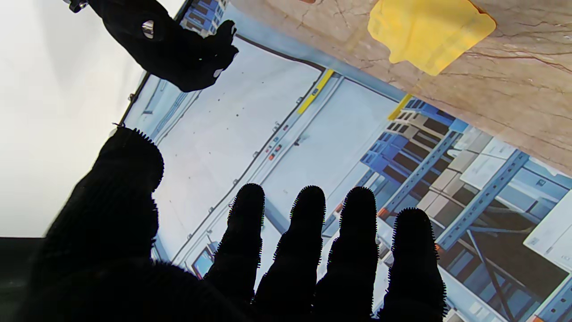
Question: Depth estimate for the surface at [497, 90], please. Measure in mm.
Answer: 302 mm

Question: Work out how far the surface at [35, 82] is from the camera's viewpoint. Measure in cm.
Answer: 131.2 cm

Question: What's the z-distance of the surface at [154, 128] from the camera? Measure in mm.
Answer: 1059 mm

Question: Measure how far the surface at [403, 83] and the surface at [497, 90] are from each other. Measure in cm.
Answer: 19.6 cm

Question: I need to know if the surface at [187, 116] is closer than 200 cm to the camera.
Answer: yes

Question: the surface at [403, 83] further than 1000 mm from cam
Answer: no

